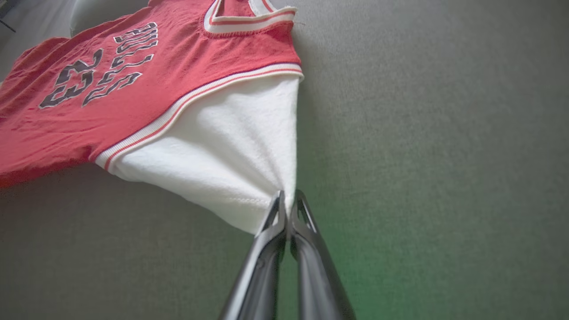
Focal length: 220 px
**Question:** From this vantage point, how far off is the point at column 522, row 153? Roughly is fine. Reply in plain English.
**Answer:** 143 mm or so.

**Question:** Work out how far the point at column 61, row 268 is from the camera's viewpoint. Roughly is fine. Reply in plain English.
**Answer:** Approximately 168 mm.

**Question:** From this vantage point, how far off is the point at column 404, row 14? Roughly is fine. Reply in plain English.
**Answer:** Its depth is about 225 mm.

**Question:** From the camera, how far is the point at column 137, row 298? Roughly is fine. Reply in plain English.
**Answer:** Roughly 150 mm.

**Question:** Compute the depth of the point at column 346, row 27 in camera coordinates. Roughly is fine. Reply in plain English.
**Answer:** Close to 228 mm.

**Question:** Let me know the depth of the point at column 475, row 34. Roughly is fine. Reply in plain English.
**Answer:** Somewhere near 197 mm.

